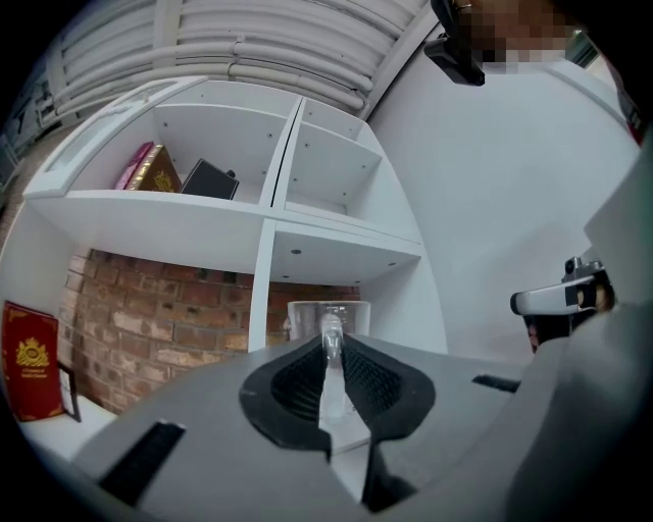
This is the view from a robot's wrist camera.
the surface at 338,358 camera depth (inches): 4.1
farther from camera (the surface at 305,190 vs the surface at 367,277): surface at 305,190
the surface at 396,164 depth (inches): 32.3
dist the surface at 240,156 to the surface at 325,148 (inches): 10.1
farther from lens, the surface at 428,274 or the surface at 240,156: surface at 240,156
measured distance the surface at 396,164 to the surface at 338,358 (inches): 41.9
the surface at 325,148 z distance from camera (inches): 15.0
